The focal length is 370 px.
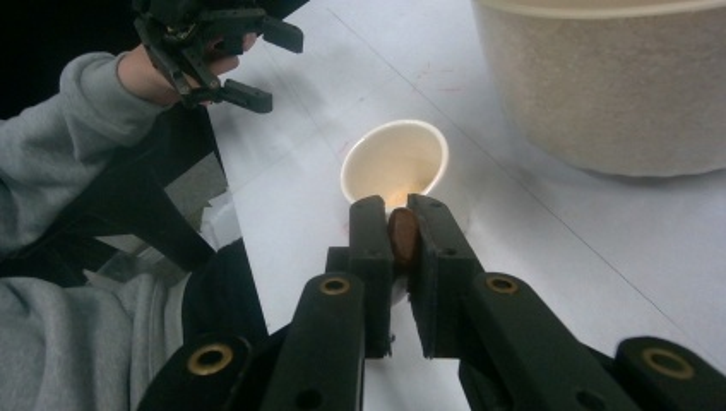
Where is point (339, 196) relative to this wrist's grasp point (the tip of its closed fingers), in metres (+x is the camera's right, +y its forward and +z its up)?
(-0.027, 0.192, 0.014)

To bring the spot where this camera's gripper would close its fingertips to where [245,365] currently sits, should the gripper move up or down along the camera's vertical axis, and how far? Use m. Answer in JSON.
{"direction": "down", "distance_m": 0.017}

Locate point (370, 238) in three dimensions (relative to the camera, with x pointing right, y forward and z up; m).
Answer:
(0.002, 0.088, -0.008)

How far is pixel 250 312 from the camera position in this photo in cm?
38.6

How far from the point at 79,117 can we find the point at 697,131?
472 mm

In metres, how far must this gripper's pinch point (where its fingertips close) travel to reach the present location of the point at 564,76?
0.110

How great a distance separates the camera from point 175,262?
1.885 feet

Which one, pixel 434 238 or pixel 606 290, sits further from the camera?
pixel 606 290

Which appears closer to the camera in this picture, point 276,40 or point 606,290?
point 606,290

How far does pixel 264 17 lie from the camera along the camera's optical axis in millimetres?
340

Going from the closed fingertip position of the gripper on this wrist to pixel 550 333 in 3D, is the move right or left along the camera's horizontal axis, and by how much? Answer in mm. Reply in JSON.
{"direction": "right", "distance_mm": 21}

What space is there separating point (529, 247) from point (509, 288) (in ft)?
0.538

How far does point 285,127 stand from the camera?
384 millimetres

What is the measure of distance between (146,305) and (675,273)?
0.425 metres

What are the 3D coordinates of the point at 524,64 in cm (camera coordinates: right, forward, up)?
(7.5, 17.2, 6.5)

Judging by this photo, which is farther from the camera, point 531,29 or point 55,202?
point 55,202

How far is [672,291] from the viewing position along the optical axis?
0.179m

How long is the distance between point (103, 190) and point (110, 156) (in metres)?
0.048

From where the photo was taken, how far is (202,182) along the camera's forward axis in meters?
1.360

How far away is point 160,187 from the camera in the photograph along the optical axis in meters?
0.503

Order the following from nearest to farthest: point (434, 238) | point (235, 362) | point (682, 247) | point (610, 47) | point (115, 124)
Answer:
point (235, 362) < point (434, 238) < point (610, 47) < point (682, 247) < point (115, 124)

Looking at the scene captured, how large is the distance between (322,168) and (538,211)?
0.589 ft

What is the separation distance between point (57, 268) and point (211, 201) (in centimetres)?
74.0

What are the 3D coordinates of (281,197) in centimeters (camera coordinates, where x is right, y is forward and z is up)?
(-7.2, 33.3, 0.6)

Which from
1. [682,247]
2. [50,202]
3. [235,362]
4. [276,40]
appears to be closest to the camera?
[235,362]

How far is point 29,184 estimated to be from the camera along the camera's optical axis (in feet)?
1.306

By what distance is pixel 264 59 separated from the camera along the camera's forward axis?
1.559ft
